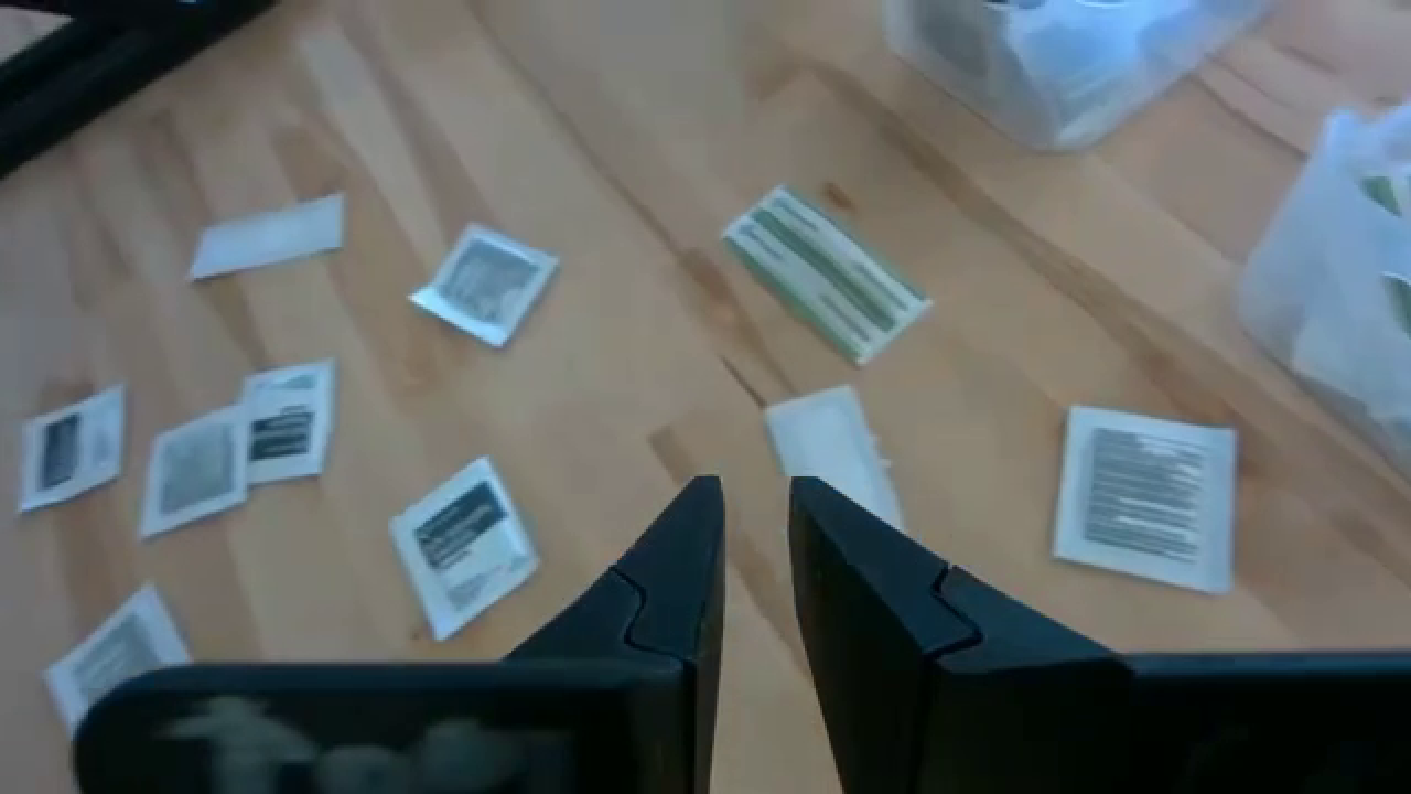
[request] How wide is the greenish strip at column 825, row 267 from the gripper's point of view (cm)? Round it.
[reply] roughly 4 cm
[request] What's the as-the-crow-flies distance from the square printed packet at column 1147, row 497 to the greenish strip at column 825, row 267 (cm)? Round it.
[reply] roughly 14 cm
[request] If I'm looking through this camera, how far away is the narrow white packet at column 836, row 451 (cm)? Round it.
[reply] roughly 27 cm
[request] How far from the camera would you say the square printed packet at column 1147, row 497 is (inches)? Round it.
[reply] roughly 9 in
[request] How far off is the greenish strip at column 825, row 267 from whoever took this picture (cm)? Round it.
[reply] roughly 30 cm
